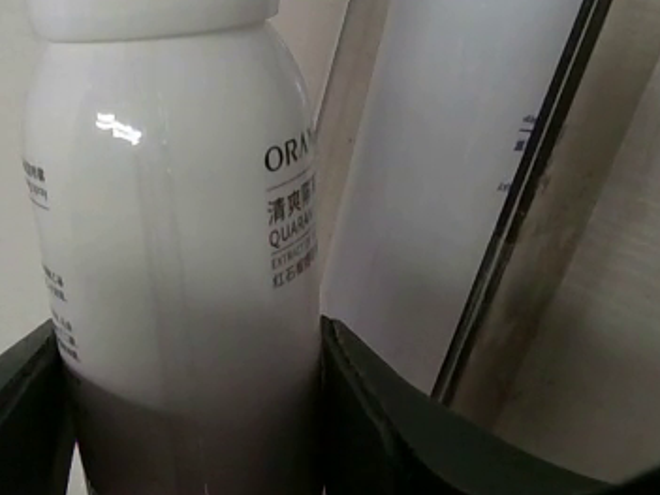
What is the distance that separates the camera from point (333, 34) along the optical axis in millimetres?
214

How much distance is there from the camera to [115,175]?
0.093 meters

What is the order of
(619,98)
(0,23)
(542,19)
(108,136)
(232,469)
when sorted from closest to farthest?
(108,136)
(232,469)
(542,19)
(619,98)
(0,23)

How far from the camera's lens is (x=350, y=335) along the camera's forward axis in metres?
0.137

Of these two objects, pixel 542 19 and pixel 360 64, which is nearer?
pixel 542 19

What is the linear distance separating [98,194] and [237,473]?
0.049 m

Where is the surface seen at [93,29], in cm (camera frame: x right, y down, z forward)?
(-3.0, -2.8, 9.0)

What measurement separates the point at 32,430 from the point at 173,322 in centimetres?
2.6

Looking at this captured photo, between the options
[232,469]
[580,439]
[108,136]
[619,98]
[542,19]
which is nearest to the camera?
[108,136]

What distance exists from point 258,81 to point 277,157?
0.010 m

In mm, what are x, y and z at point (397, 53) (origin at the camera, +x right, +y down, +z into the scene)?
(13, -39, 151)

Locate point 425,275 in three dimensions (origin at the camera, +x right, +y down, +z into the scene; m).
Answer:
(0.020, 0.006, 0.161)

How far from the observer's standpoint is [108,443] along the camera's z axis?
11.3cm

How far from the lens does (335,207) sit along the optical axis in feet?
0.735

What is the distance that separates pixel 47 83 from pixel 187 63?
0.020 metres

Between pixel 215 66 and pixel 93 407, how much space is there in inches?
2.23

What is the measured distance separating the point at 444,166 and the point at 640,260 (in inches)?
2.36

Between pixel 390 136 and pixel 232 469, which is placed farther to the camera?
pixel 390 136

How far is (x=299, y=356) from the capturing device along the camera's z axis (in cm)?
11.6

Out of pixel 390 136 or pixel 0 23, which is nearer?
pixel 390 136

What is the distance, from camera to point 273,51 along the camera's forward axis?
101 mm

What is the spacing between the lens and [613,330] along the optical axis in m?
0.189

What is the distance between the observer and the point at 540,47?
0.474 feet
